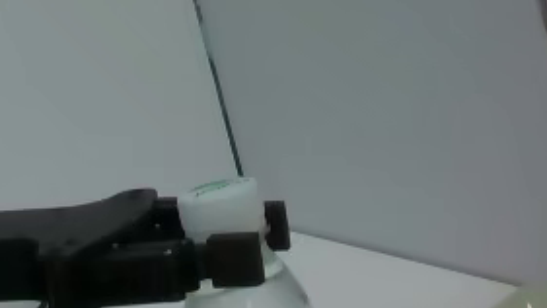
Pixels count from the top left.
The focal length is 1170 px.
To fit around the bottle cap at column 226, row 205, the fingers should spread 19 millimeters.
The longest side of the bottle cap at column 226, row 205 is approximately 31 millimeters.
